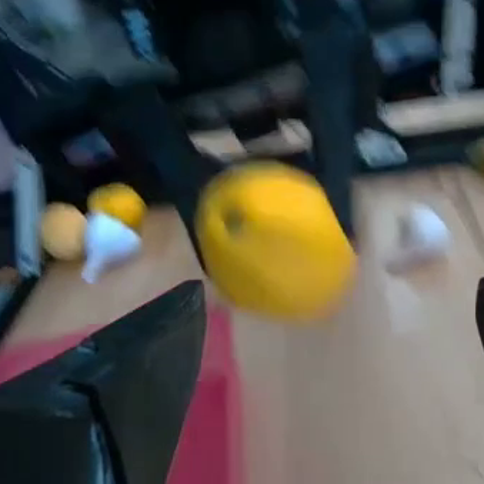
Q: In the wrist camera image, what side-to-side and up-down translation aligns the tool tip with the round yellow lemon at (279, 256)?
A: The move is 14 mm to the left and 1 mm up.
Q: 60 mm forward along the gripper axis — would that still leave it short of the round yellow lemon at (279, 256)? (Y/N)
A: N
